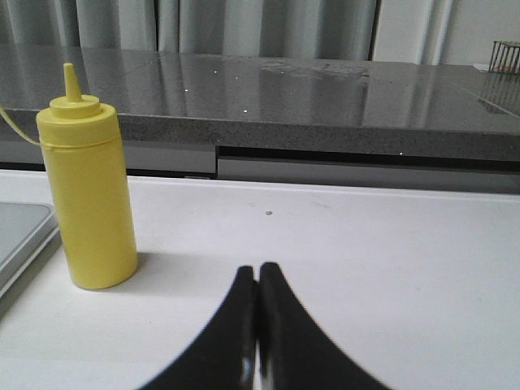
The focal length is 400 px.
Query: How should the gripper move laterally to line up with the yellow seasoning bottle: to the right or to the left?
Result: left
Query: If someone slid the yellow seasoning bottle over to the scale at (28,223), would it travel up or down in the frame?
Result: down
Query: Which lateral direction should the end effector move to get clear of the scale at (28,223)?
Result: right
